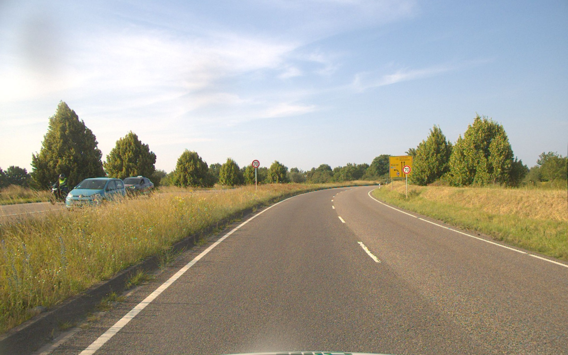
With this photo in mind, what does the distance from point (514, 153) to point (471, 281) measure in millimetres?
26595

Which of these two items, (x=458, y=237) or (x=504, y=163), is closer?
(x=458, y=237)

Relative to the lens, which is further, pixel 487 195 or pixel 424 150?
pixel 424 150

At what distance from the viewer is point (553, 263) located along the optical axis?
9.59 metres

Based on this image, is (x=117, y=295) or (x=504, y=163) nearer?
(x=117, y=295)

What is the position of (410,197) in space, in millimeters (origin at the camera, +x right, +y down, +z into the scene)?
(8714, 1541, 34075)

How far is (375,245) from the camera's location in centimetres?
1190

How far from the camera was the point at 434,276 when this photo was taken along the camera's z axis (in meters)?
8.05

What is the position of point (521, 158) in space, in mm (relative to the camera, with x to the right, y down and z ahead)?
(15570, -1030, 31887)

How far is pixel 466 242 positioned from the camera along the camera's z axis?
41.8 feet

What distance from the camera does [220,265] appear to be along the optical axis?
876cm

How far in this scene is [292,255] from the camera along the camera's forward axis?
32.6ft

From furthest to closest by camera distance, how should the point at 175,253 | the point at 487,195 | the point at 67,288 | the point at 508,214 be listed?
the point at 487,195 → the point at 508,214 → the point at 175,253 → the point at 67,288

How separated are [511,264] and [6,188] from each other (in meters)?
55.0

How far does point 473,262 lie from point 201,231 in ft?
22.8

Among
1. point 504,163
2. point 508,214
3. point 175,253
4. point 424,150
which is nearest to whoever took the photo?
point 175,253

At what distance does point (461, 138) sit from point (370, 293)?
29.0 m

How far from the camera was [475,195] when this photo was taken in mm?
22879

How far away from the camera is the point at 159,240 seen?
9.74 metres

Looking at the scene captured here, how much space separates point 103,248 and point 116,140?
6339cm

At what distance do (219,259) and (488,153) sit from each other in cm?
2729

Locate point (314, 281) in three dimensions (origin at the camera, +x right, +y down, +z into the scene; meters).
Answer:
(0.41, 1.58, 7.40)

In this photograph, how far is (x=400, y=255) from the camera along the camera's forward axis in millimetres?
10094
